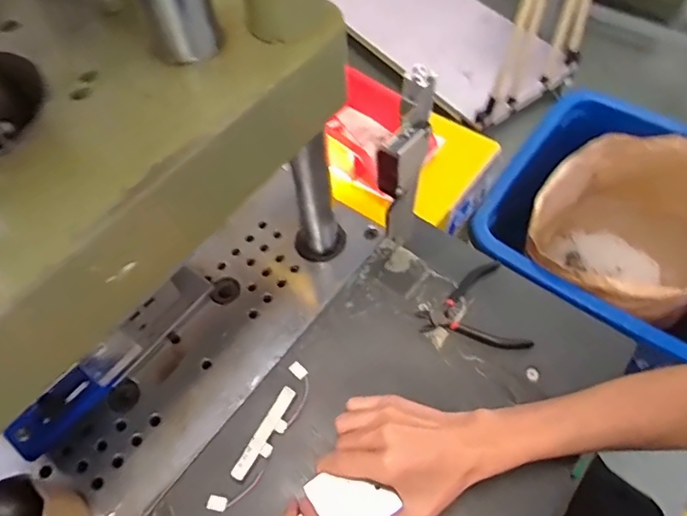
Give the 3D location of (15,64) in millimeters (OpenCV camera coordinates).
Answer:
(-225, -133, 348)

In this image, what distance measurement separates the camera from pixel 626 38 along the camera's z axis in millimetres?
1979

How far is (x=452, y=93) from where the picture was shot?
173.5 cm

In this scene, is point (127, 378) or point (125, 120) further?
point (127, 378)

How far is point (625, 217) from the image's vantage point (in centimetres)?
106.3

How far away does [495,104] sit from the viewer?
174.7 centimetres

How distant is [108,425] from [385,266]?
343mm

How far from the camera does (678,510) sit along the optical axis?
3.935 feet

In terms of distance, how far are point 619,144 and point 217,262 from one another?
0.702 meters

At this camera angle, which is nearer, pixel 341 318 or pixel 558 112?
pixel 341 318

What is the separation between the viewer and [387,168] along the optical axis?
0.421 meters

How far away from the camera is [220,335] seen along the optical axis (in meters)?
0.568

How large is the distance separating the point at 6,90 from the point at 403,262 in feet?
1.362

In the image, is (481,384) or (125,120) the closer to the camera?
(125,120)

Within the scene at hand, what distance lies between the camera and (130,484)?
0.492 metres

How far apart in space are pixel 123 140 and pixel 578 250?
1.071m

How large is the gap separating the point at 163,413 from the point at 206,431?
0.051 metres

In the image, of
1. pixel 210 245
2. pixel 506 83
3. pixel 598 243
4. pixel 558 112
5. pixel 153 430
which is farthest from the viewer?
pixel 506 83

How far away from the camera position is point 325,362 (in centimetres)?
53.8

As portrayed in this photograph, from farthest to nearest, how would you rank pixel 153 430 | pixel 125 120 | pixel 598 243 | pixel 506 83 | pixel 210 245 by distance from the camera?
pixel 506 83 → pixel 598 243 → pixel 210 245 → pixel 153 430 → pixel 125 120

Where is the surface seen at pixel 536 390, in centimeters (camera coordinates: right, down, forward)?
(20.0, 13.8, 52.6)

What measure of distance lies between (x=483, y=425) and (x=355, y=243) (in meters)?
0.276

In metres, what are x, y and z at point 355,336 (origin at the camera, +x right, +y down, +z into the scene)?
(0.014, 0.086, 0.556)
